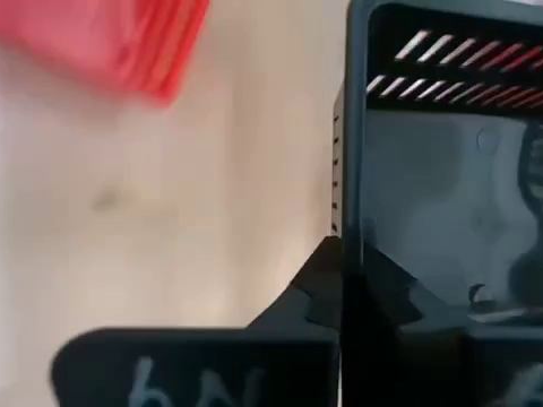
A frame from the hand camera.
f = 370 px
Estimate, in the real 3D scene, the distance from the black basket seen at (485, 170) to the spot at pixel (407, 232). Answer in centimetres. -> 5.4 centimetres
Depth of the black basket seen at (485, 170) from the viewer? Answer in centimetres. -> 17.8 centimetres
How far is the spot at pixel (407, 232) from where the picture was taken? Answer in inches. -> 6.8 inches
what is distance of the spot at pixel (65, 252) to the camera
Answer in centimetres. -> 21.4 centimetres
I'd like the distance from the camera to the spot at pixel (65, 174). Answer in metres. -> 0.218 metres
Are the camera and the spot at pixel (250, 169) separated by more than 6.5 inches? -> yes
